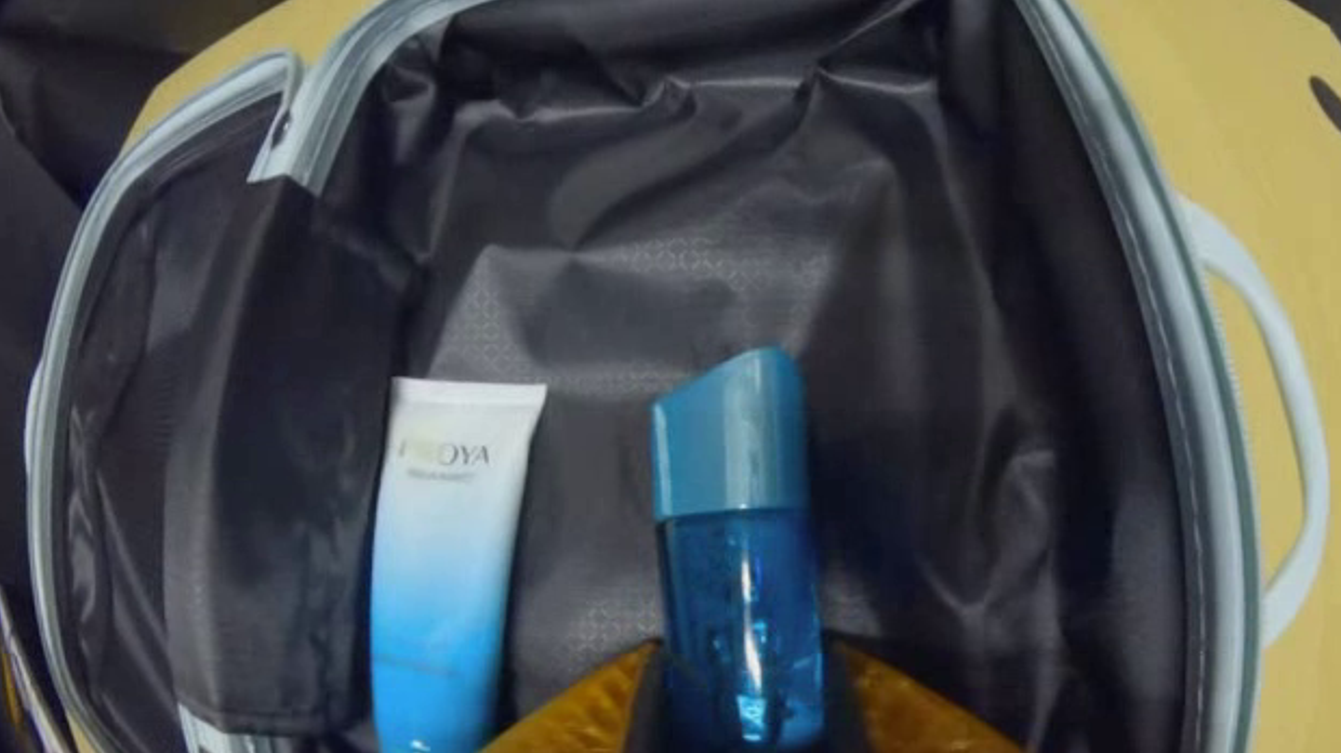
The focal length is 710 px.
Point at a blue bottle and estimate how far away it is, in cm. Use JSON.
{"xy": [747, 702], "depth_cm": 12.2}
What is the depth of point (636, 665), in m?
0.142
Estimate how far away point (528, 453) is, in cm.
19.2
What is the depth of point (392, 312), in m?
0.196
